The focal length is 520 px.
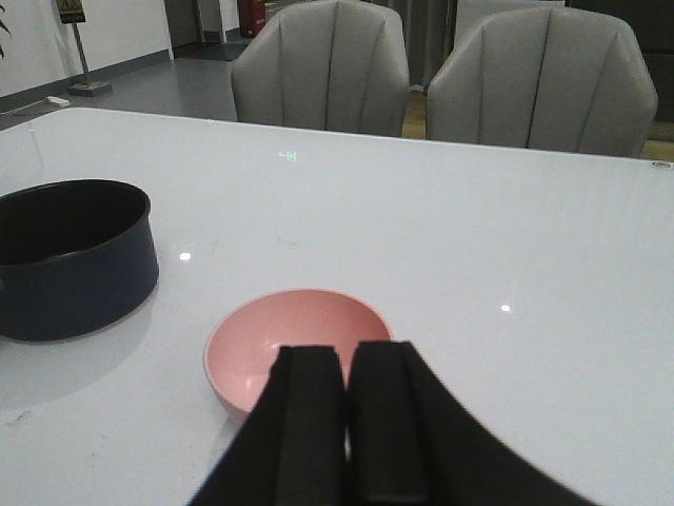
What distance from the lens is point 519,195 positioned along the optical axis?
0.701 m

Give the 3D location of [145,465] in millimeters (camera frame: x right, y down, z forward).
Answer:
(-126, 150, 351)

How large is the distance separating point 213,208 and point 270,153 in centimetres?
20.7

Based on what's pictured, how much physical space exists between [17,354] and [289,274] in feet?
0.822

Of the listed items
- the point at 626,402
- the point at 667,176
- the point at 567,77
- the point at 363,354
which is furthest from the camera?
the point at 567,77

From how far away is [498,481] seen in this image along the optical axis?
0.073 m

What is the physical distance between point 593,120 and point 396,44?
480 millimetres

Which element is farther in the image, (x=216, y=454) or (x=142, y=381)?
(x=142, y=381)

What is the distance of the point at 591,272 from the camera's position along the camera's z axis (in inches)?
21.22

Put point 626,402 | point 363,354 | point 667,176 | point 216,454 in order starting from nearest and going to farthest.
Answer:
point 363,354 → point 216,454 → point 626,402 → point 667,176

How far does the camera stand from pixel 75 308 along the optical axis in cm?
44.2

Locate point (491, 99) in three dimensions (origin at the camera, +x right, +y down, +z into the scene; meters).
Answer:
(0.368, -0.330, 1.219)

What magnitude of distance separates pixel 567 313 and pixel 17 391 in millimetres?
471

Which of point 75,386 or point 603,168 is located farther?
point 603,168

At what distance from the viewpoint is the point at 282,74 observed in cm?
138.9

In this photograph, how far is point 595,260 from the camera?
55.9cm

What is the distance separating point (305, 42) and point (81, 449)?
1.209 metres

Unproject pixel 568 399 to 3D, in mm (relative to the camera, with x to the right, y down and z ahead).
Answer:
(177, 119, 394)

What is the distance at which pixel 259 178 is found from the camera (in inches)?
30.06

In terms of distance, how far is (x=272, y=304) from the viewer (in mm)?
413

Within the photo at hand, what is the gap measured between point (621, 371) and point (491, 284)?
14.2 cm

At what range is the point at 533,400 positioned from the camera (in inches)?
15.50

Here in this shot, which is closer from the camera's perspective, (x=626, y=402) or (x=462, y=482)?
(x=462, y=482)
